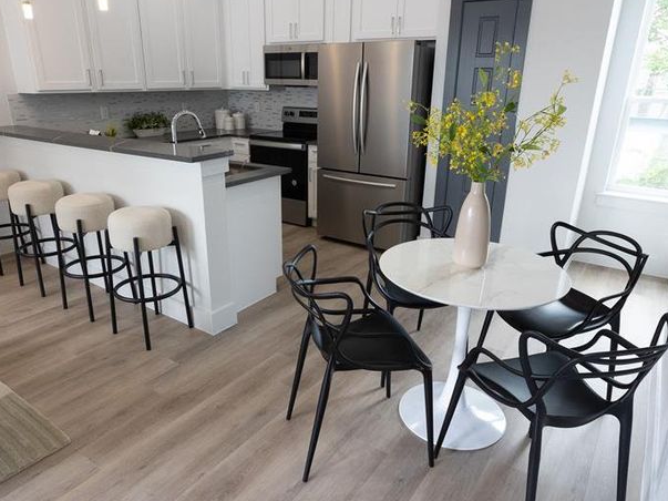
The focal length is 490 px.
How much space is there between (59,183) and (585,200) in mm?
4360

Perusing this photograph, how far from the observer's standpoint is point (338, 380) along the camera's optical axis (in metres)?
2.61

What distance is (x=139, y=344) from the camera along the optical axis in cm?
293

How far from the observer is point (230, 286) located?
126 inches

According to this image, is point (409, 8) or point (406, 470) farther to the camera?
point (409, 8)

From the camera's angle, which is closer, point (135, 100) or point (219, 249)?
point (219, 249)

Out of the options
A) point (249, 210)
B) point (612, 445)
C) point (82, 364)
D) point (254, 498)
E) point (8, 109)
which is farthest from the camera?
point (8, 109)

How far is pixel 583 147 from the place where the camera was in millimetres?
3599

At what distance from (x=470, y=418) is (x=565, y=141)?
2.32m

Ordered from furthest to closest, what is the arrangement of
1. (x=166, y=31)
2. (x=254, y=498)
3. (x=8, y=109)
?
(x=166, y=31), (x=8, y=109), (x=254, y=498)

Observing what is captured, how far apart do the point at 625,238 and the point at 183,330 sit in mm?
2565

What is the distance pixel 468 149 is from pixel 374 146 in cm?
251

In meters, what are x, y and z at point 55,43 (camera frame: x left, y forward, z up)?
(2.36, 4.13, 1.75)

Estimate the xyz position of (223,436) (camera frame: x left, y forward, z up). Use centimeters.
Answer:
(51, 219, -85)

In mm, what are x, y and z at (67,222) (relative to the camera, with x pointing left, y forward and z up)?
(1695, 3051, 177)

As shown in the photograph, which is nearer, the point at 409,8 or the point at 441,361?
the point at 441,361

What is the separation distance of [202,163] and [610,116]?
3.41m

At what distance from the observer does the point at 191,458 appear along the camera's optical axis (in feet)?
6.75

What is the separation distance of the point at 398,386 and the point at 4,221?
153 inches

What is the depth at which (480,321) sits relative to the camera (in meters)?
3.36

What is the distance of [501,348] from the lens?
9.91ft

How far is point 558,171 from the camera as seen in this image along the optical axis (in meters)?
3.69

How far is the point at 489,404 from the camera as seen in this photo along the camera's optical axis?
7.90 feet
